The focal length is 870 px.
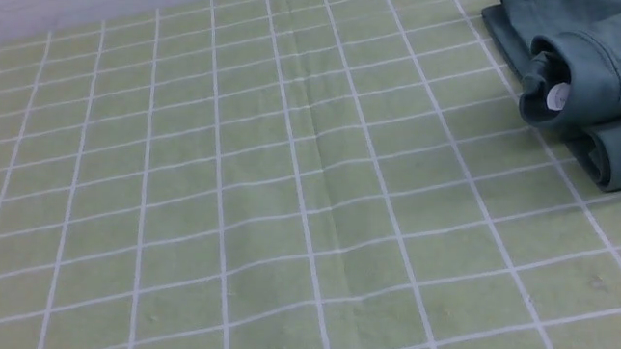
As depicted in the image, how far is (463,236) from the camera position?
1.463 ft

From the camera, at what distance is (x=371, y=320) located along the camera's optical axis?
408 mm

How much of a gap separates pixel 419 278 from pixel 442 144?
11.8 cm

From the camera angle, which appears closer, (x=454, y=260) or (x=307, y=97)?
(x=454, y=260)

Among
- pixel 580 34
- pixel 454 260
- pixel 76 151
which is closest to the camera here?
pixel 454 260

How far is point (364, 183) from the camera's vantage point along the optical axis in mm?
498

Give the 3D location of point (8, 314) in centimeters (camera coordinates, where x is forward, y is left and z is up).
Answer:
(45.6, 16.0, -7.4)

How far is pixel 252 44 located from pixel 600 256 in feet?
1.135

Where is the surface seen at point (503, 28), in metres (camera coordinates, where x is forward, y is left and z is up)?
(0.614, -0.135, 0.102)

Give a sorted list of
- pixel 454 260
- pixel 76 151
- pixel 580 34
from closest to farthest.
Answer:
pixel 454 260
pixel 580 34
pixel 76 151

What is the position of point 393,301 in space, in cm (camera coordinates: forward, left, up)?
(41.5, -4.0, -6.1)

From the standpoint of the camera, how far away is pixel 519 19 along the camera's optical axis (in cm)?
61.0

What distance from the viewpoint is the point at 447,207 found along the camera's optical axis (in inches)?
18.41

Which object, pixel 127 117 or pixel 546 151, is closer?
pixel 546 151

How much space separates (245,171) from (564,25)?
0.806 ft

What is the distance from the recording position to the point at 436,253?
43.8cm

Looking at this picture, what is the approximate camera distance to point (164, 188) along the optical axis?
0.529 m

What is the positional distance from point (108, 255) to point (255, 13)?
307 mm

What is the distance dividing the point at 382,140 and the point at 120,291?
18.2 centimetres

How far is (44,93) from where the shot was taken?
0.665 meters

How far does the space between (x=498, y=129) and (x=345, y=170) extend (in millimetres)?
94

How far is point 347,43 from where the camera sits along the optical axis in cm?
64.7

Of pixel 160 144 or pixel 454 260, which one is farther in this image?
pixel 160 144
